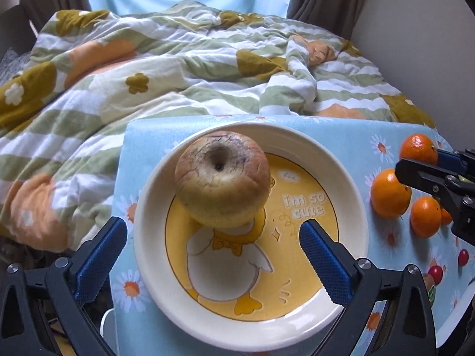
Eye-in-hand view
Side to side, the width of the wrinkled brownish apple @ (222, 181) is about 6.8 centimeters.
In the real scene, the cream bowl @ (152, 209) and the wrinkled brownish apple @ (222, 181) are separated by 6.8 centimeters, point to point.
